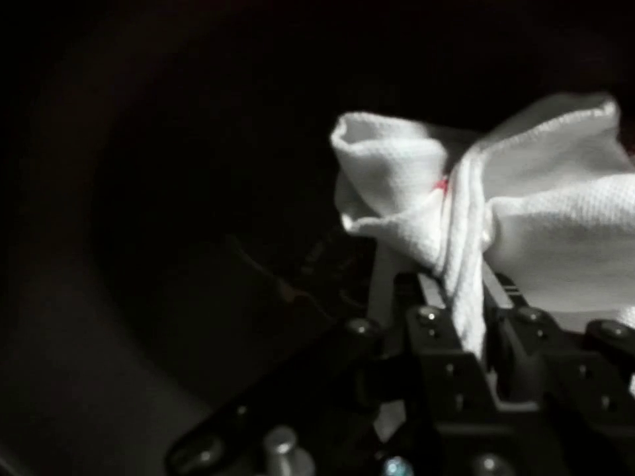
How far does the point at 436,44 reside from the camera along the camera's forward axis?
169mm

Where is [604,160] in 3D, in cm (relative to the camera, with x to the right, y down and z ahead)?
(9.3, -2.5, 15.1)

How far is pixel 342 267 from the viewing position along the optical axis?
0.217 meters

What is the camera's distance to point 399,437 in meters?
0.092

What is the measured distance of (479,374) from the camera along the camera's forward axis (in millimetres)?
98

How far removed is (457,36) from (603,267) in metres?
0.093

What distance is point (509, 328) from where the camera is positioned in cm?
12.3

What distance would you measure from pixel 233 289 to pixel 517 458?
0.544ft

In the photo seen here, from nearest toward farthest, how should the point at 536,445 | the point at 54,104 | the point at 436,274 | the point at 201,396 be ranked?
the point at 536,445 < the point at 436,274 < the point at 54,104 < the point at 201,396

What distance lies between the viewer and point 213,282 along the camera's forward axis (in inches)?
8.86

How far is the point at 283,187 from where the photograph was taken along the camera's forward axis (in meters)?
0.199

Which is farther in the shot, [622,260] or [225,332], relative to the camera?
[225,332]

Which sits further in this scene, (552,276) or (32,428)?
(32,428)

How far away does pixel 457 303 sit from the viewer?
0.138m

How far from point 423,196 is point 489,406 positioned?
7.6cm

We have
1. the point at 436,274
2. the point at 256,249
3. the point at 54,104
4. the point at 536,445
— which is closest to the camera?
the point at 536,445

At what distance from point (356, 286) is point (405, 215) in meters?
0.080

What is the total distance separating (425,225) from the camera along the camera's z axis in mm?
145

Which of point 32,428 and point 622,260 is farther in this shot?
point 32,428

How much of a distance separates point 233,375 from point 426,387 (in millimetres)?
178

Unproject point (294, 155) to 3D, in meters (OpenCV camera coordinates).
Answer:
(-0.009, -0.032, 0.192)

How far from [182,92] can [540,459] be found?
16.1 cm

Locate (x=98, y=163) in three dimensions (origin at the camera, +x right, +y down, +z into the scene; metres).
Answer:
(-0.084, -0.029, 0.195)
